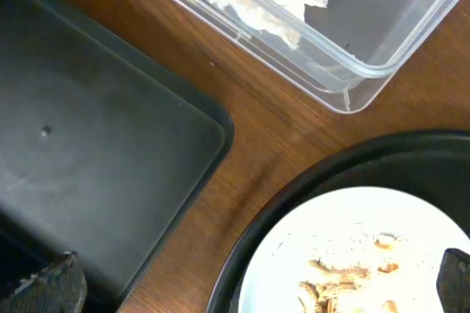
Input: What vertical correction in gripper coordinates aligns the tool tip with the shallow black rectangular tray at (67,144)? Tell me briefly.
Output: Go 5.9 centimeters down.
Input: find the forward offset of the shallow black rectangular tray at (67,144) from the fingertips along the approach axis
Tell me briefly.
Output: Roughly 19.1 centimeters ahead of the tips.
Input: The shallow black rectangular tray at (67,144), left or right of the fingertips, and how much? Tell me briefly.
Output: 15.9 centimeters left, more or less.
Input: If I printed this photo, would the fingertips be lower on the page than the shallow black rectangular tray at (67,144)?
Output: Yes.
